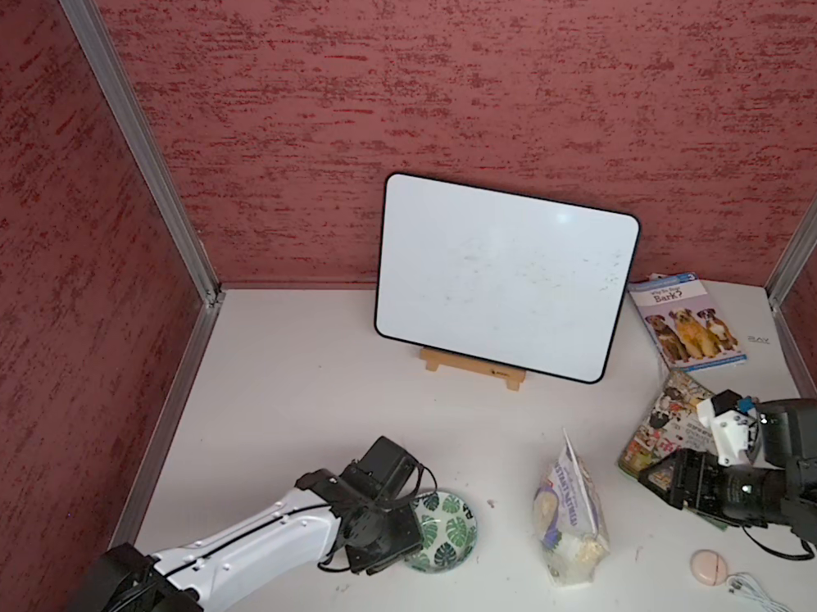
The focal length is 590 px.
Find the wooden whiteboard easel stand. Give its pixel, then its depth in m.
(515, 379), 1.051 m
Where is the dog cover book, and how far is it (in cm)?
(691, 333), 113.1 cm
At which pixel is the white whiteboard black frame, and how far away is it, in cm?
(529, 287), 97.5 cm
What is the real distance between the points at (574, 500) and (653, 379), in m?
0.416
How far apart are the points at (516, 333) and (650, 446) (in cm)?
29.2
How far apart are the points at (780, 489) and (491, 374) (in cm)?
53.1
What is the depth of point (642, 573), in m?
0.877
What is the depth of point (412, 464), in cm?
72.8
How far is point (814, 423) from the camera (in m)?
0.558
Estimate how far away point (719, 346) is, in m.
1.111
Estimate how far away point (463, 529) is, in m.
0.881
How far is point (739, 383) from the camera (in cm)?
109.1
